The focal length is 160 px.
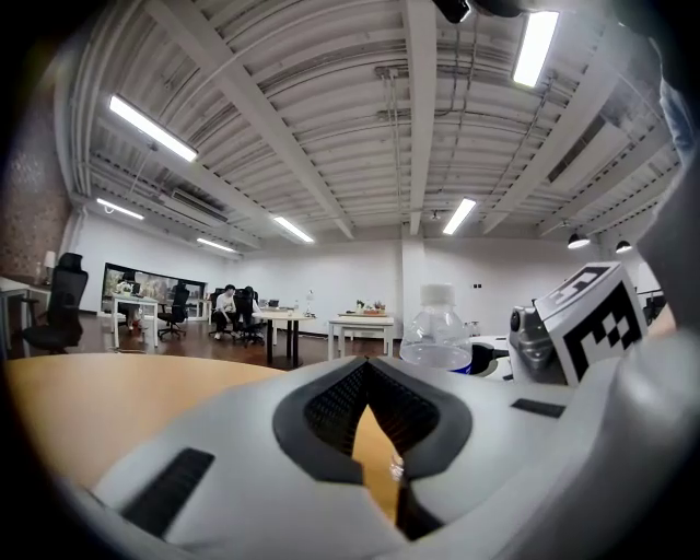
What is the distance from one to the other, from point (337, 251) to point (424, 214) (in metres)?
2.15

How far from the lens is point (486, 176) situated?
192.0 cm

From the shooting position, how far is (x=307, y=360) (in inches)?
84.54

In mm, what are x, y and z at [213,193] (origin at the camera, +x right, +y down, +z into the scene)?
(-2361, -1371, 1991)

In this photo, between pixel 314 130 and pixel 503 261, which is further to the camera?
pixel 503 261

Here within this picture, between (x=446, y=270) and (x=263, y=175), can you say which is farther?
(x=446, y=270)

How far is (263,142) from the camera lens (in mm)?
1508

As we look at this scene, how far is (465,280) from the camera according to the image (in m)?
3.42

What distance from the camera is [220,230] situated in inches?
126.63

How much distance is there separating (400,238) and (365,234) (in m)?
0.83

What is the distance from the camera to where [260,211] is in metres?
2.87

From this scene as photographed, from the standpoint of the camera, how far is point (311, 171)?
1955 mm

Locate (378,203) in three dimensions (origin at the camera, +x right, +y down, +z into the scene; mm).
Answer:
(370, -1385, 2952)

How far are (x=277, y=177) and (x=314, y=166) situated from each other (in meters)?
0.66

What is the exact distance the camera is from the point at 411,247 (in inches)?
138.87

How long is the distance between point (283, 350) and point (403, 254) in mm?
2983

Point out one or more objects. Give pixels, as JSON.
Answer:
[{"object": "bottle", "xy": [434, 335]}]

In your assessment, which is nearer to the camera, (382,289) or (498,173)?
(498,173)
